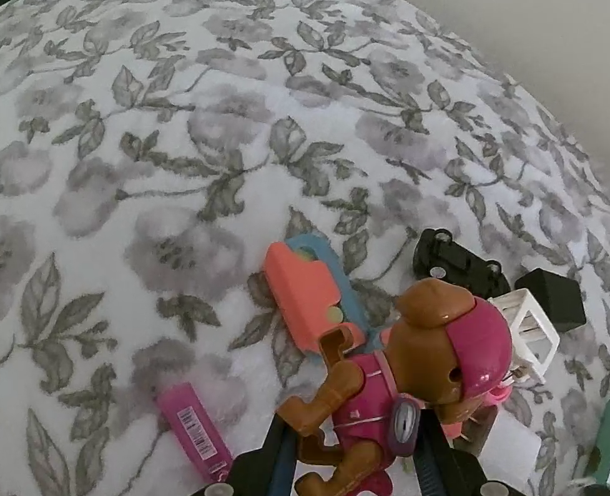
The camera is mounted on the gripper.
(1) Quick one: the surface at 39,349 nearer the lens than the surface at 573,247?
Solution: yes
(2) Quick one: the surface at 147,428 nearer the lens than the surface at 524,394?
Solution: yes
(3) Quick one: the surface at 352,280 nearer the lens than the surface at 206,105?
Solution: yes
